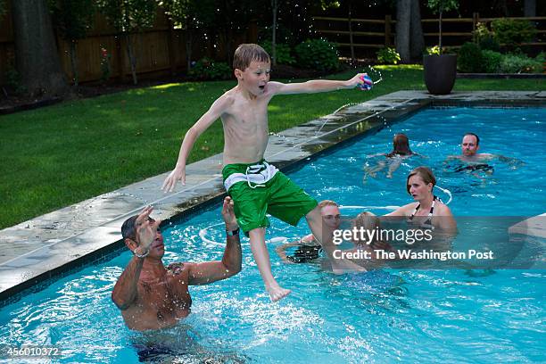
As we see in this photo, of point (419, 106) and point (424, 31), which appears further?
point (424, 31)

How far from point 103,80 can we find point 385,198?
12.9m

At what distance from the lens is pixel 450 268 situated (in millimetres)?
7180

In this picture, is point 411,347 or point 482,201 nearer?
point 411,347

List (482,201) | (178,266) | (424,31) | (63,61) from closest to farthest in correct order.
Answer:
(178,266), (482,201), (63,61), (424,31)

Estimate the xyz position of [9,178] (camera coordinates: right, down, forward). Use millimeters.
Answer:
(-3432, -41, 10328)

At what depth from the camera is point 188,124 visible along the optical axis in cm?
1459

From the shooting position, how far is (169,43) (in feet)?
77.8

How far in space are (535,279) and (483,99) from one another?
1015 cm

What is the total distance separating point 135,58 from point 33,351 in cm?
1745

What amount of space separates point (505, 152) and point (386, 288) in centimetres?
672

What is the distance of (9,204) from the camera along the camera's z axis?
880 cm

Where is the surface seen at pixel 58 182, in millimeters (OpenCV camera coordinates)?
(-2686, 6, 9930)

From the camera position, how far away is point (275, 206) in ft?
19.7

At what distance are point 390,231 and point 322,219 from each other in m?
1.08

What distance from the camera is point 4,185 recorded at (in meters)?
9.96

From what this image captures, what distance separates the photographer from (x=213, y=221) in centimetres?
870

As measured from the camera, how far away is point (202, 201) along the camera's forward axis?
8.81 meters

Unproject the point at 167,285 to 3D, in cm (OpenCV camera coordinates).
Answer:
(-71, 69, 535)

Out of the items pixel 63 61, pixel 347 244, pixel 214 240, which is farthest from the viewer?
pixel 63 61

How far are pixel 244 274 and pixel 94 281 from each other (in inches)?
52.1

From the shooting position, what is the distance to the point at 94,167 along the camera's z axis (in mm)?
10898
